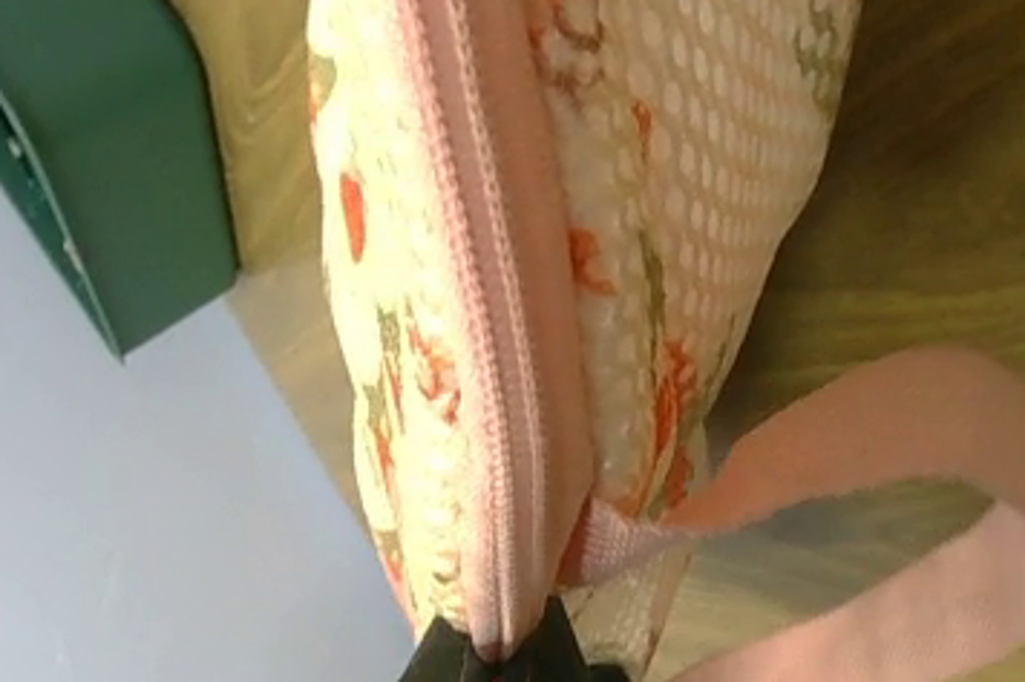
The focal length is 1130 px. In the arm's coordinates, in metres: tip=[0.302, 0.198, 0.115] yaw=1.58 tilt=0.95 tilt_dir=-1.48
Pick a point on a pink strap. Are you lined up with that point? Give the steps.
Pink strap: at (940, 412)
Going straight down, the gripper lands at: (1019, 285)
Offset right in the image ≈ 0.001 m
Offset up in the image ≈ -0.025 m
Image right, in the arm's axes = (cos(yaw), sin(yaw)) = (cos(1.58), sin(1.58)) = (-0.009, 1.000)
Image up, in the arm's axes = (-sin(yaw), cos(yaw)) = (-1.000, -0.009)
Move = offset right × image right + offset up × image up = 0.001 × (-0.009, 1.000) + (-0.025) × (-1.000, -0.009) = (0.025, 0.001) m
New position = tip + move = (0.302, 0.198) + (0.025, 0.001) = (0.327, 0.199) m
Length of the move = √(0.025² + 0.001²) = 0.025 m
Lined up (within 0.02 m)? 0.025 ≥ 0.02, so no
